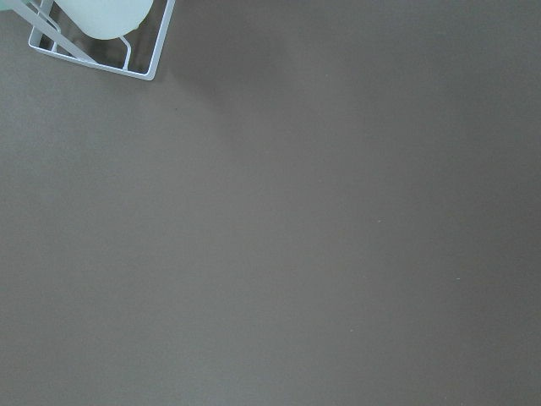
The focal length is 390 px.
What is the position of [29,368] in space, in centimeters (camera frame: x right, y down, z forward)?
(-24.8, 16.7, 40.1)

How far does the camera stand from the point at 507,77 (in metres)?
0.379

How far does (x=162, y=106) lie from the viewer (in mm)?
402

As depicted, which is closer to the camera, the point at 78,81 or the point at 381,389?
the point at 381,389

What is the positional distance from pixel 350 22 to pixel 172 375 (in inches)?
15.51

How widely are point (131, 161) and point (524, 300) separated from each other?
16.01 inches

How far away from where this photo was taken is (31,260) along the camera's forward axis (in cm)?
40.5

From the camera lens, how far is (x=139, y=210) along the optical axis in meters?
0.399

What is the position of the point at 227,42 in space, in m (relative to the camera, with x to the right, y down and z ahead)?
(-0.044, -0.165, 0.399)

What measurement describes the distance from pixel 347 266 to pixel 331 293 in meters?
0.030

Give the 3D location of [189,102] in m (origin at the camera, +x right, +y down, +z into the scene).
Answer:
(-0.082, -0.104, 0.400)

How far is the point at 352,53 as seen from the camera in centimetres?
39.0

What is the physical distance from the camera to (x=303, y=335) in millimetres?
383

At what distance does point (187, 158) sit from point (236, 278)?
13.0cm

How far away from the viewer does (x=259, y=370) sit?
0.385 metres

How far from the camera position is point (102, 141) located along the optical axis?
405mm

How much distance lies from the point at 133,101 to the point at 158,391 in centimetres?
29.4

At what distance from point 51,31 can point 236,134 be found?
18.2 centimetres

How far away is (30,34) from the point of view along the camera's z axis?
402 mm

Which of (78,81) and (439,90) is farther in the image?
(78,81)

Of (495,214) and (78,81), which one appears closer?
(495,214)
